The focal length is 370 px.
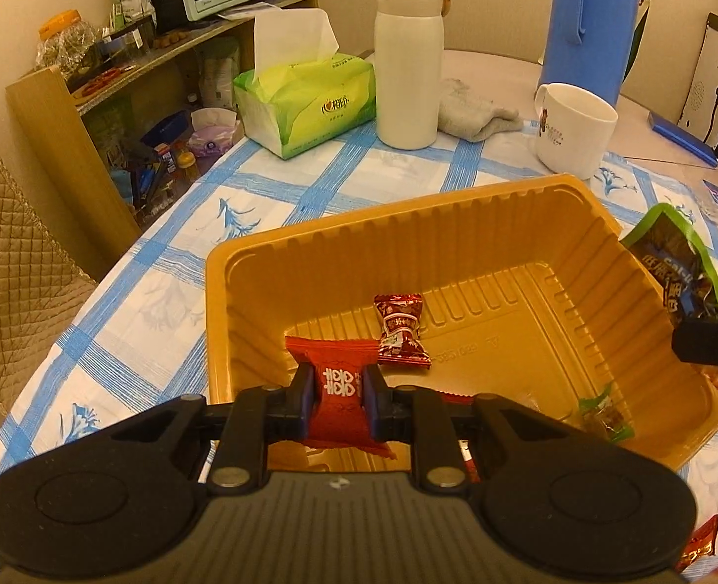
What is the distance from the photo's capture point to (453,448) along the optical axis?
7.3cm

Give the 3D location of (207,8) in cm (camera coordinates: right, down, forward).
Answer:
(-38.6, -74.2, 68.7)

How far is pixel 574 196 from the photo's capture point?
235mm

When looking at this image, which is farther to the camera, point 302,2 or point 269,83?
point 302,2

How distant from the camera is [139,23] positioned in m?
0.58

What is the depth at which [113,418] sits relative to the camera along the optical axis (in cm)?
20.8

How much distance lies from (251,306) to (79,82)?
2.682ft

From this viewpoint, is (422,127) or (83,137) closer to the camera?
(422,127)

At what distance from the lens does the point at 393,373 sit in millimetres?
228

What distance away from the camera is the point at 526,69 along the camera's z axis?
0.54 metres

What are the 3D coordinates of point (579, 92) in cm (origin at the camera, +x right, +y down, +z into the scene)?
(25.1, -21.9, 31.3)

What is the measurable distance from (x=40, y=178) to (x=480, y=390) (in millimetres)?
1137

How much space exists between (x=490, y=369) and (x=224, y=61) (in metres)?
1.08

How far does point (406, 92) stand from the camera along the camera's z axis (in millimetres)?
325

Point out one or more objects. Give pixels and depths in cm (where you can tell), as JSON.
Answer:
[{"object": "cluttered shelf", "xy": [116, 93]}, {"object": "red snack packet", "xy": [338, 404], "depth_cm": 14.7}, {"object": "white mug", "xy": [573, 128], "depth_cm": 29.1}, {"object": "grey cloth", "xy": [477, 110], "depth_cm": 36.9}, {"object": "green tissue box", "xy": [308, 103], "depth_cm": 33.6}, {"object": "dark red candy", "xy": [400, 330], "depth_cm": 22.8}]

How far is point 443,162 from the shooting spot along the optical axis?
0.36 meters

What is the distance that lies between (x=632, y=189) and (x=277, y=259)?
0.41 metres

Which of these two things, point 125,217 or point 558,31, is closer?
point 558,31
